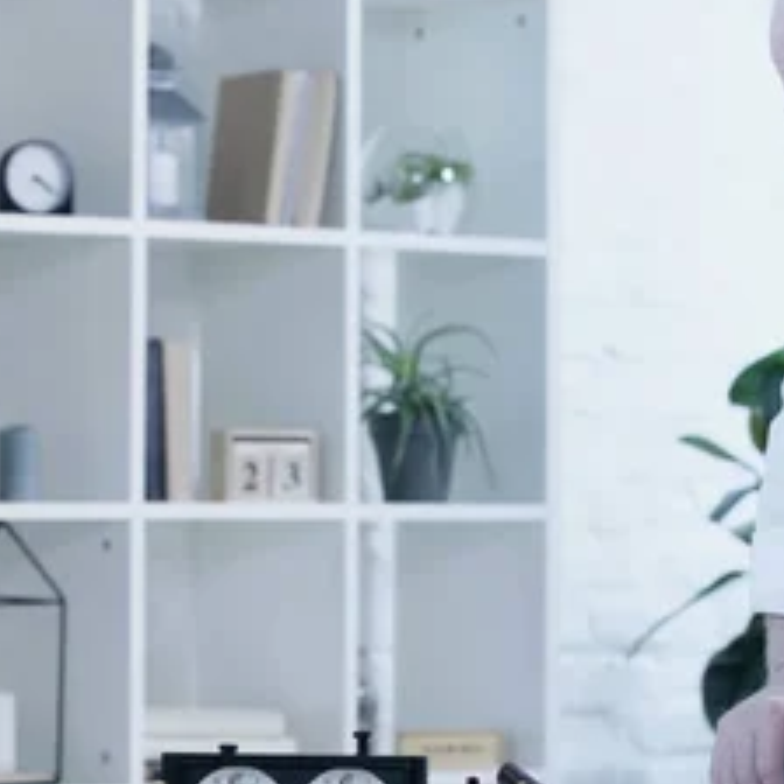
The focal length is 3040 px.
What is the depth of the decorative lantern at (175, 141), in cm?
446.1
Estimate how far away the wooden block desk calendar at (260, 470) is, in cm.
448.0
